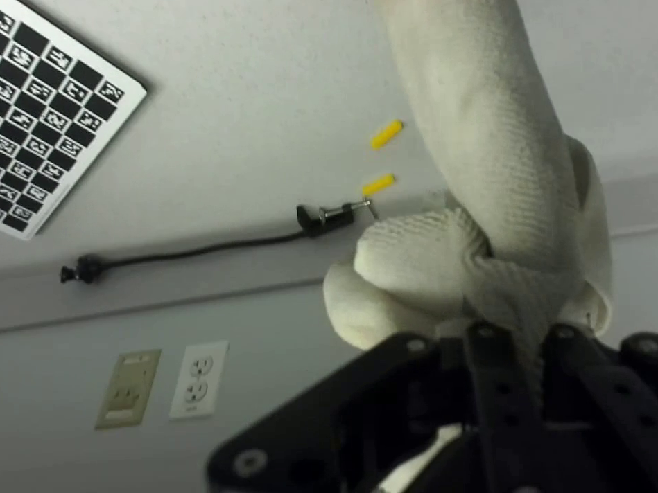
### What's the overall length of the wall outlet seen at (200, 372)?
Around 11.2 cm, longest side.

### i need the depth for the checkered board seen at (46, 100)
I'd say 63.7 cm.

### Any idea how far the wall outlet seen at (200, 372) is from the checkered board seen at (46, 100)?
Around 41.8 cm.

### What is the distance between the camera and the cloth seen at (499, 258)?
Around 14.5 cm.

### How far does the camera sit from the wall outlet seen at (200, 372)?
That's 75.9 cm.

